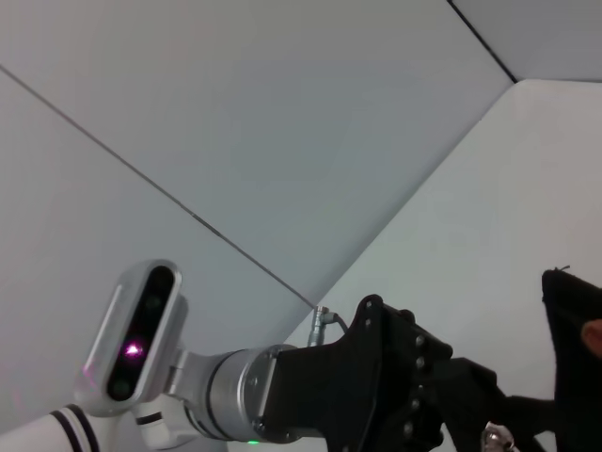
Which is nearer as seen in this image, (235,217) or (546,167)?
(546,167)

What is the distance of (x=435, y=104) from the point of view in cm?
71.4

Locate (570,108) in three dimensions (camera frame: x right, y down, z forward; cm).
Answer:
(29.0, -13.1, 63.4)

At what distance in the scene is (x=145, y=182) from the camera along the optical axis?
0.653 m

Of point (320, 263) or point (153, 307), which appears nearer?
point (153, 307)

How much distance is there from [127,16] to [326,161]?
0.895ft

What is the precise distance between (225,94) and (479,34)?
0.319 meters

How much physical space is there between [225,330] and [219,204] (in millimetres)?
168

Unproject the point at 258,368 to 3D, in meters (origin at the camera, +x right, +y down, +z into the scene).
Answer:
(-0.027, 0.077, 0.313)

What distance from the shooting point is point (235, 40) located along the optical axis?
63.0 centimetres

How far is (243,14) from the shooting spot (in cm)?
62.4

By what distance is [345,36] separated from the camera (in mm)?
659

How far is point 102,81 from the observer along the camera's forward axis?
0.610 m

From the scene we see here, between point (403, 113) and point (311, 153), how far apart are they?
0.125 meters

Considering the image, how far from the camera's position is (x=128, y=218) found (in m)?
0.661

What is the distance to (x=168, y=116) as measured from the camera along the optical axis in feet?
2.093

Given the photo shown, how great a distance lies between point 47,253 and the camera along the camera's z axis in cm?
65.0

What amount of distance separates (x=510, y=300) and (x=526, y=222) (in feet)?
0.306

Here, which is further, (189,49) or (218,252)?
(218,252)

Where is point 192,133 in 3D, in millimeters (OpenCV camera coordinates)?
(-131, -107, 650)

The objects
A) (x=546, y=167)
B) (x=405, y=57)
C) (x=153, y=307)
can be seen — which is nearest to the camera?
(x=153, y=307)

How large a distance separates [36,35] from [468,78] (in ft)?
1.620

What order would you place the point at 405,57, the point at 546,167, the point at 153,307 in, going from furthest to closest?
the point at 405,57 > the point at 546,167 > the point at 153,307
